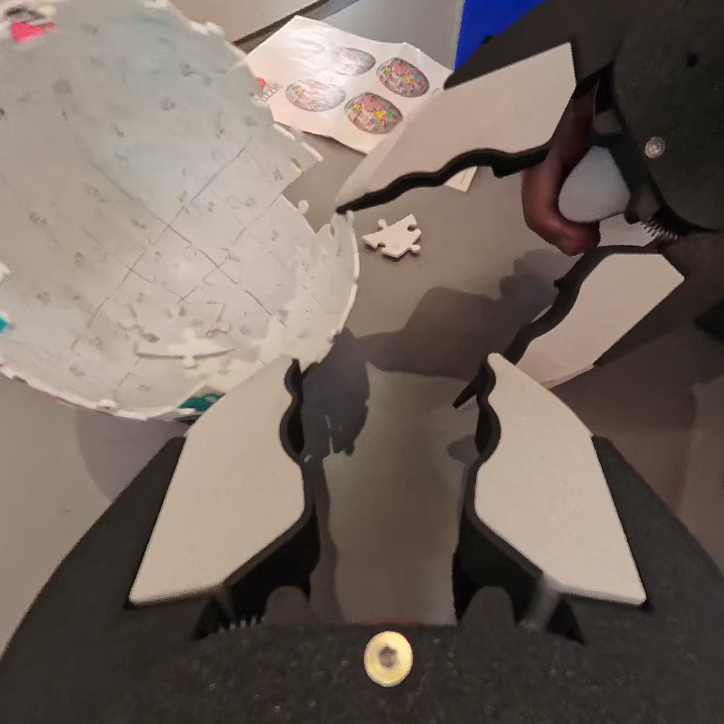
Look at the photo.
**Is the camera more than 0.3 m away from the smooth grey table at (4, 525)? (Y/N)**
N

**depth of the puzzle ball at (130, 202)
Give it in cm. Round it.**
around 15 cm

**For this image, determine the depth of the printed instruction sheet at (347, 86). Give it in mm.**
around 333 mm

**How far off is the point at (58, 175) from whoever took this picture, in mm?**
around 125 mm

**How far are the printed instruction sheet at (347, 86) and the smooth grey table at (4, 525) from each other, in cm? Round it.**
around 36 cm

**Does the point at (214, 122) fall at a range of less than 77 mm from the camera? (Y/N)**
N

